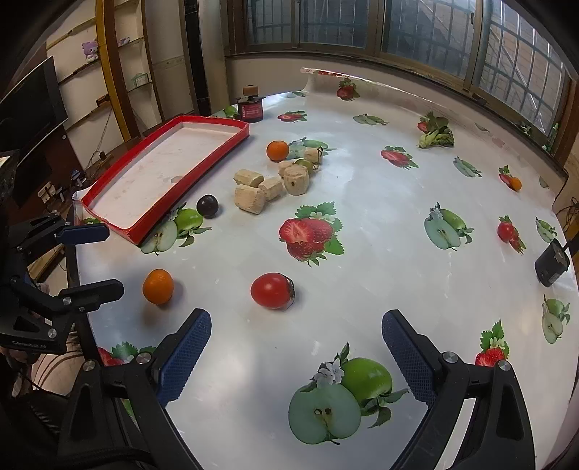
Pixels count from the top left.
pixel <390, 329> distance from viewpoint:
10.1 cm
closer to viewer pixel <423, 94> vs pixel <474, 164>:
pixel <474, 164>
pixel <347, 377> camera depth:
15.8 cm
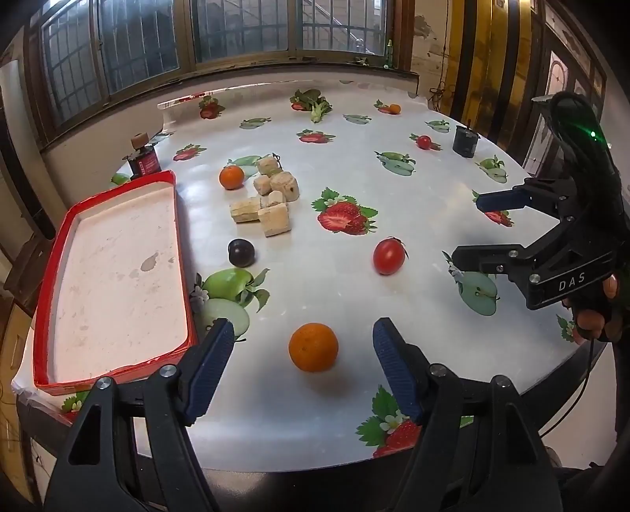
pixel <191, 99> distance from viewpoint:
49.4 cm
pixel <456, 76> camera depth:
98.6 cm
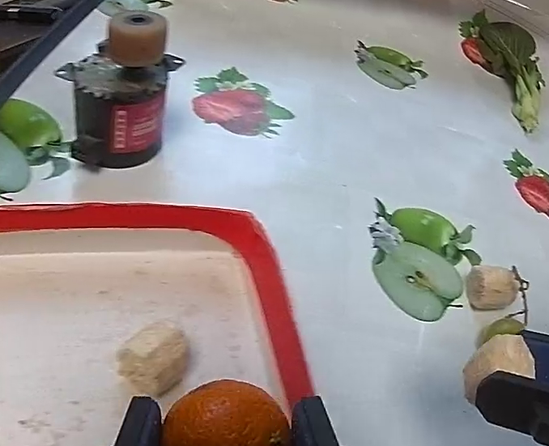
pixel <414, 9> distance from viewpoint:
55.2 cm
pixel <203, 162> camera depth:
32.0 cm
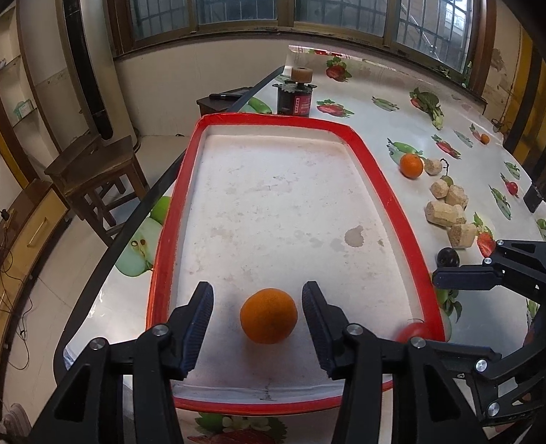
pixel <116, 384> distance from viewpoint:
4.9 cm
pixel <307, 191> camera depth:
22.9 cm
